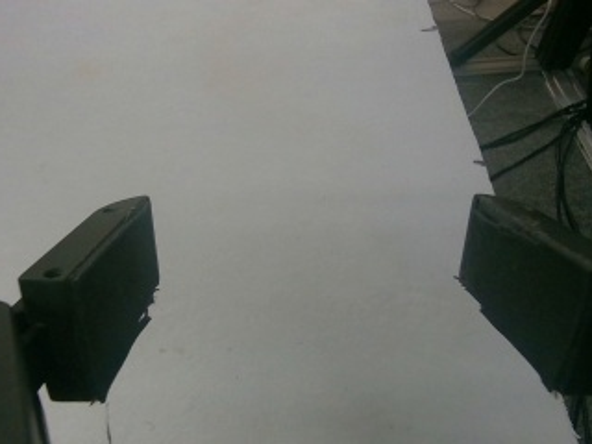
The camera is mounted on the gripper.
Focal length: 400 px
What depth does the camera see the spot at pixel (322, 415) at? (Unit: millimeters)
approx. 143 millimeters
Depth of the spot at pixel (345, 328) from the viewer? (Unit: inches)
approx. 6.3 inches
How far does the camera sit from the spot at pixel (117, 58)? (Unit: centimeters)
approx. 28.8 centimeters
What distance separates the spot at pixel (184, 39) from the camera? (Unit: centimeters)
approx. 29.3 centimeters
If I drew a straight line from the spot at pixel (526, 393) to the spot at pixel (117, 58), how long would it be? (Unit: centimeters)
approx. 31.3 centimeters
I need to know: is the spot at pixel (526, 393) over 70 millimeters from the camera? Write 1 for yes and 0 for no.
1
